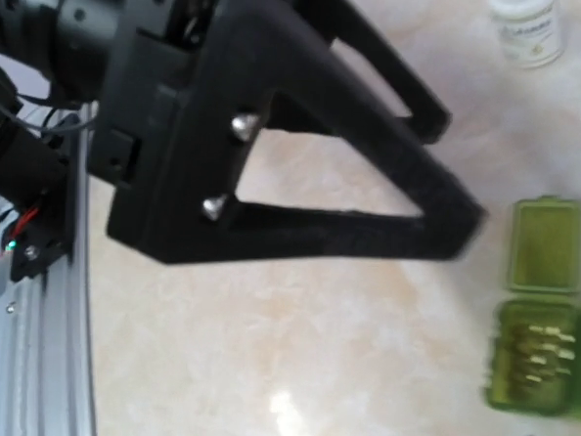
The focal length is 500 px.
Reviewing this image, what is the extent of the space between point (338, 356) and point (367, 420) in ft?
0.11

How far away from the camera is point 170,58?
0.10 metres

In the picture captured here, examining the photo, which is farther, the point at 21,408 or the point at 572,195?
the point at 21,408

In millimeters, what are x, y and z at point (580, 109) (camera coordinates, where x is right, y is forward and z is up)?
(139, 217, 52)

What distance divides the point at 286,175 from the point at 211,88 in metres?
0.20

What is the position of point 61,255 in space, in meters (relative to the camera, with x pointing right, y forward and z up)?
(-0.178, 0.366, -0.029)

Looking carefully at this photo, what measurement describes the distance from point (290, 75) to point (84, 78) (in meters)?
0.08

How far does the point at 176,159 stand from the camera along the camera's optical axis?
103mm

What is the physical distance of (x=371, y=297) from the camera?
222mm

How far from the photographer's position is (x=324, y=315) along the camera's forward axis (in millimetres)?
229

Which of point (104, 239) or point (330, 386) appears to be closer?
point (330, 386)

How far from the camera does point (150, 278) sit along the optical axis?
0.995 feet

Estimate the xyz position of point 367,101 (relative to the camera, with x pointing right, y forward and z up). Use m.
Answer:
(0.016, 0.102, 0.024)

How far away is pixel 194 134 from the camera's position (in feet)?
0.33

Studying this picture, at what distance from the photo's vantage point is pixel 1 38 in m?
0.14

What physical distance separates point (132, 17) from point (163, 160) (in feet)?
0.11

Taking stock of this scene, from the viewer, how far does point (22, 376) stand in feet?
1.02

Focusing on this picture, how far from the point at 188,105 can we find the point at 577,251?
0.15 meters

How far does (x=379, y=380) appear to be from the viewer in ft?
0.65

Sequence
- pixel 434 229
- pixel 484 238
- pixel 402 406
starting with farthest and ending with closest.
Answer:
1. pixel 484 238
2. pixel 402 406
3. pixel 434 229

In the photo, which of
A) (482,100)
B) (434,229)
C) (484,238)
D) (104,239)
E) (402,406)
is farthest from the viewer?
(104,239)

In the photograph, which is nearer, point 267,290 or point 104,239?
point 267,290

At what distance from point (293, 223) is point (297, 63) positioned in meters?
0.04
